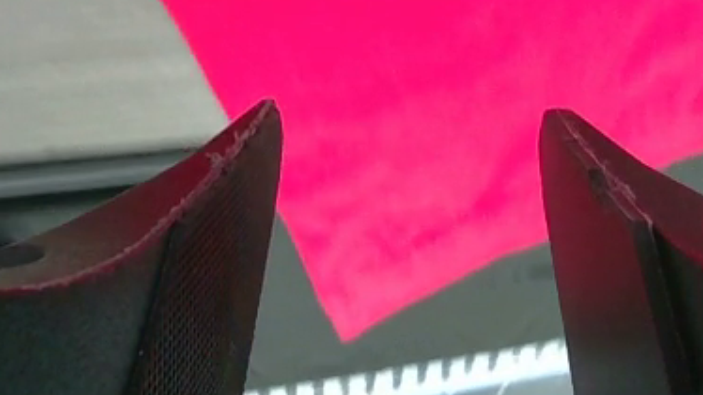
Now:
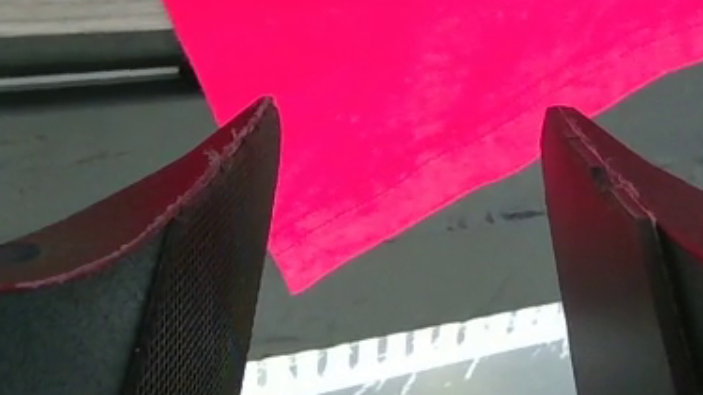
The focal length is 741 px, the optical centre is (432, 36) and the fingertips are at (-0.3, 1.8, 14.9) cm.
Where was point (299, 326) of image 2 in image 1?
[348, 358]
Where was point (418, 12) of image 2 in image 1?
[451, 115]
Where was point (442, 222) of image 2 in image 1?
[474, 283]
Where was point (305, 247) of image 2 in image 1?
[353, 301]
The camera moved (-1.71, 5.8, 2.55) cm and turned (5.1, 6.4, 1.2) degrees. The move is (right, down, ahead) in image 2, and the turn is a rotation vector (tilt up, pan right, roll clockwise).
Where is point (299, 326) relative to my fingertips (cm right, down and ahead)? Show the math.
Same point in image 1: (348, 358)
Lens distortion: small
With the camera's turn undone = (348, 358) rotated by (-5.1, -6.4, -1.2) degrees = (265, 450)
Shift in y = 450 - 326 = 124 px
Pixels from centre = 450 - 36 = 414 px
Depth = (focal length * move down - pixels from centre * move ahead) / shift = (741 * 5.8 - 414 * 2.55) / 124 = (4297.8 - 1055.7) / 124 = 3242.1 / 124 = 26.1 cm
Right of the camera = (x - centre x) * depth / focal length = (299 - 432) * 26.1 / 741 = -4.7 cm
Down from the camera = (y - centre y) * depth / focal length = (326 - 36) * 26.1 / 741 = 10.2 cm
Offset = (right, down, depth) - fingertips = (-4.7, 10.2, 26.1) - (-0.3, 1.8, 14.9) = (-4.4, 8.4, 11.2) cm
Would closing now pinch that exact spot? no
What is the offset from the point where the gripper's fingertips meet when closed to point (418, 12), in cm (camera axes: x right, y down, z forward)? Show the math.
Same point in image 1: (451, 115)
Lens distortion: small
With the camera's turn undone = (451, 115) rotated by (-5.1, -6.4, -1.2) degrees = (370, 183)
Shift in y = 183 - 12 = 171 px
Pixels from centre = 183 - 36 = 147 px
Depth = (focal length * move down - pixels from centre * move ahead) / shift = (741 * 5.8 - 147 * 2.55) / 171 = (4297.8 - 374.85) / 171 = 3922.95 / 171 = 22.9 cm
Right of the camera = (x - centre x) * depth / focal length = (418 - 432) * 22.9 / 741 = -0.4 cm
Down from the camera = (y - centre y) * depth / focal length = (12 - 36) * 22.9 / 741 = -0.7 cm
Offset = (right, down, depth) - fingertips = (-0.4, -0.7, 22.9) - (-0.3, 1.8, 14.9) = (-0.1, -2.5, 8.0) cm
Would closing now pinch that exact spot? no
